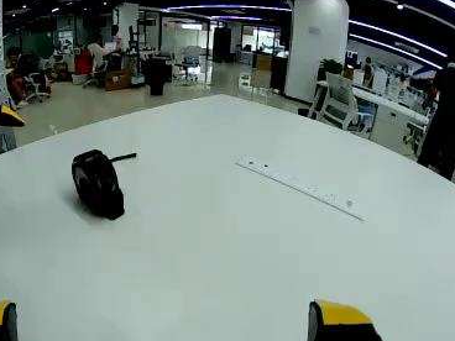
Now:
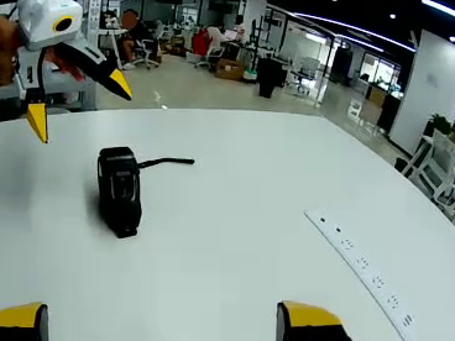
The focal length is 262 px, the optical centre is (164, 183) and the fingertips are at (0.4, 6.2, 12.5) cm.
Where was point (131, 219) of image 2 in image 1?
[117, 202]
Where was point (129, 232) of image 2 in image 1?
[119, 212]
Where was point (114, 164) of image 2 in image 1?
[93, 163]
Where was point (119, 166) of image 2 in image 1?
[97, 163]
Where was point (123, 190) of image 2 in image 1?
[108, 181]
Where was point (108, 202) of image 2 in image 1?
[95, 195]
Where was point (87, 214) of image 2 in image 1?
[76, 214]
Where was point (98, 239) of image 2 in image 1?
[96, 227]
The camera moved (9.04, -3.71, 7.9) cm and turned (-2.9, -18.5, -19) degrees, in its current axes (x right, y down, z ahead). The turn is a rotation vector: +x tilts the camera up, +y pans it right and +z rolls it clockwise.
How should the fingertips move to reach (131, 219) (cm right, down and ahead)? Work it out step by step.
Match in image 1: (117, 202)
Lens distortion: small
Without the rotation = (117, 202) rotated by (2.9, 18.5, 19) degrees = (199, 186)
Parallax in x = 199 - 131 = 68 px
Pixels from centre = 199 - 164 = 35 px
Depth = (focal length · move right - pixels from centre · move ahead) / parallax = (262 · 9.04 - 35 · 7.9) / 68 = (2368.48 - 276.5) / 68 = 2091.98 / 68 = 30.8 cm
Right of the camera = (x - centre x) · depth / focal length = (131 - 164) · 30.8 / 262 = -3.9 cm
Down from the camera = (y - centre y) · depth / focal length = (219 - 183) · 30.8 / 262 = 4.2 cm
Offset = (right, down, depth) - fingertips = (-3.9, 4.2, 30.8) - (0.4, 6.2, 12.5) = (-4.3, -2.0, 18.3) cm
Between the fingers? no
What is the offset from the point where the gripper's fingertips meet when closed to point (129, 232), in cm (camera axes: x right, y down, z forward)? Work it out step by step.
Match in image 1: (119, 212)
Lens distortion: small
Without the rotation = (119, 212) rotated by (2.9, 18.5, 19) degrees = (198, 196)
Parallax in x = 198 - 129 = 69 px
Pixels from centre = 198 - 164 = 34 px
Depth = (focal length · move right - pixels from centre · move ahead) / parallax = (262 · 9.04 - 34 · 7.9) / 69 = (2368.48 - 268.6) / 69 = 2099.88 / 69 = 30.4 cm
Right of the camera ≈ -4.2 cm
Down from the camera ≈ 5.8 cm
Offset = (right, down, depth) - fingertips = (-4.2, 5.8, 30.4) - (0.4, 6.2, 12.5) = (-4.6, -0.4, 17.9) cm
Between the fingers? no
